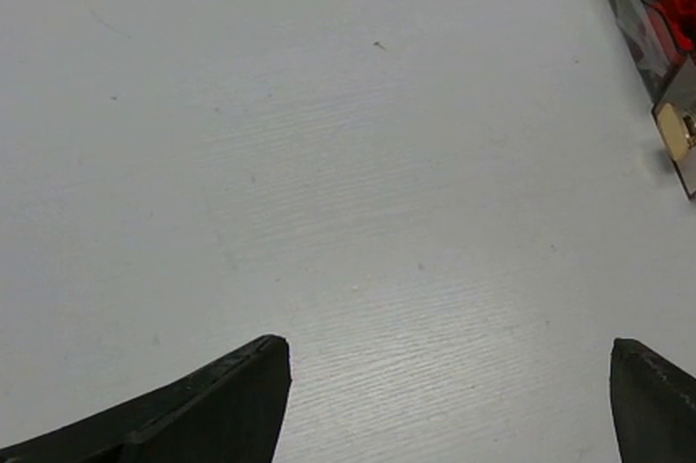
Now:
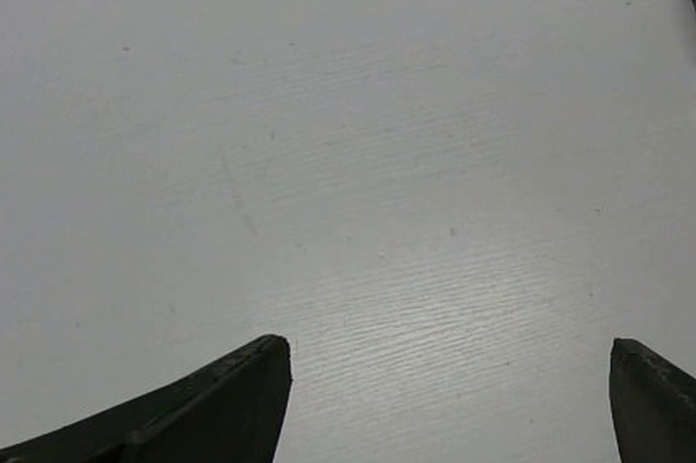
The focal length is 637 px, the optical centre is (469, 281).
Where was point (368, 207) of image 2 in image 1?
[342, 244]
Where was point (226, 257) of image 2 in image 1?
[208, 291]
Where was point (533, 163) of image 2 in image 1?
[494, 204]
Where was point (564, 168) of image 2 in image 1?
[521, 208]
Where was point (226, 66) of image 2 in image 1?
[209, 115]
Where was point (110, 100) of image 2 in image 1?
[98, 146]
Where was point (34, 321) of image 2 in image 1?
[21, 353]
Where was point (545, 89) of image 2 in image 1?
[503, 137]
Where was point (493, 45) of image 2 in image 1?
[456, 98]
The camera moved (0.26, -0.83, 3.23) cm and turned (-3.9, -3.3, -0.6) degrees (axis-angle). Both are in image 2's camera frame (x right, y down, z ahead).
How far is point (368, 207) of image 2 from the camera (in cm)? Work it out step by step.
Match in image 1: (342, 244)
Lens distortion: small
Corrected for the turn = (342, 244) rotated by (3.9, 3.3, 0.6) degrees = (380, 200)
Disparity in x = 380 − 368 = 12 px
Pixels from centre = 380 − 469 = -89 px
Depth = (focal length × move right − pixels from centre × move ahead) / disparity = (637 × 0.26 − (-89) × 3.23) / 12 = (165.62 − (-287.47)) / 12 = 453.09 / 12 = 37.8 cm
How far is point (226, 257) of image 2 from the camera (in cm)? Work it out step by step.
Match in image 1: (208, 291)
Lens distortion: small
Corrected for the turn = (208, 291) rotated by (3.9, 3.3, 0.6) degrees = (250, 245)
Disparity in x = 250 − 226 = 24 px
Pixels from centre = 250 − 469 = -219 px
Depth = (focal length × move right − pixels from centre × move ahead) / disparity = (637 × 0.26 − (-219) × 3.23) / 24 = (165.62 − (-707.37)) / 24 = 872.99 / 24 = 36.4 cm
